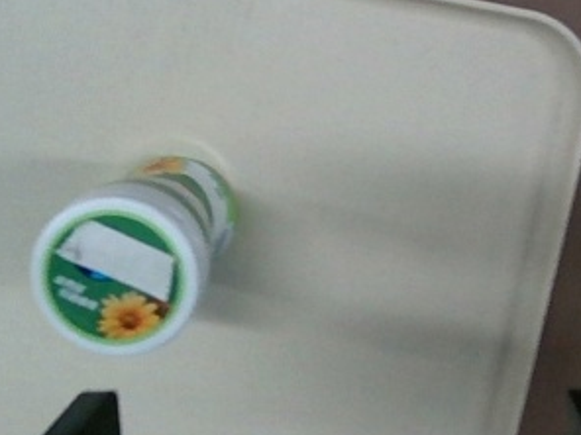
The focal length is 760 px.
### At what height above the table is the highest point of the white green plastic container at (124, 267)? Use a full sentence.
Measured up from the table, the highest point of the white green plastic container at (124, 267) is at 3.8 in.

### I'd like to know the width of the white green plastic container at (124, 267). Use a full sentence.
In reality, the white green plastic container at (124, 267) is 2.0 in wide.

